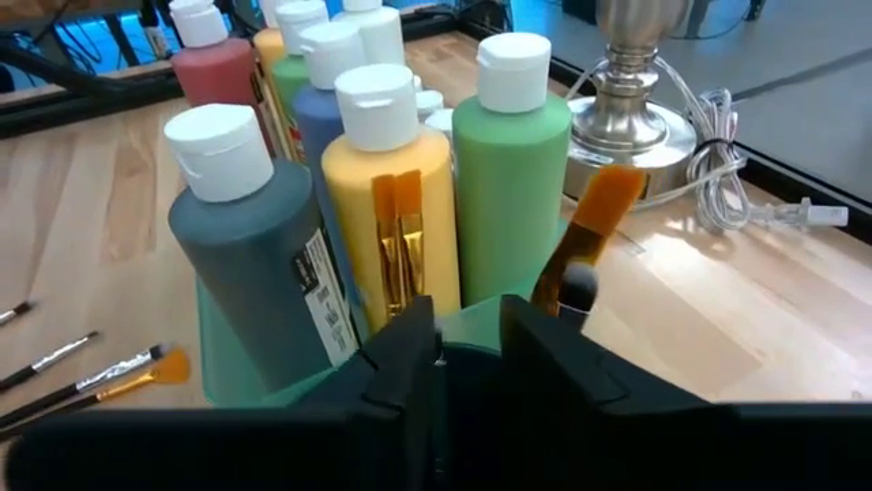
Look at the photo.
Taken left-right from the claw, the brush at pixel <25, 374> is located 263 millimeters to the left.
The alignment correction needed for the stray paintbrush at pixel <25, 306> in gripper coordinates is 305 millimeters to the left and 98 millimeters down.
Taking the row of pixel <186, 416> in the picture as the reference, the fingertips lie above it.
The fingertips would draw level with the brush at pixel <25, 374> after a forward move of 128 millimeters.
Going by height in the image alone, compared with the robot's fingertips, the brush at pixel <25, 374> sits lower.
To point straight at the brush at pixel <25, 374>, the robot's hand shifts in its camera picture down.
